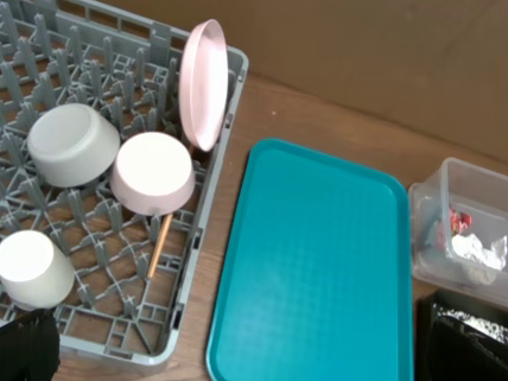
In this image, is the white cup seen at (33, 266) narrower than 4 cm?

no

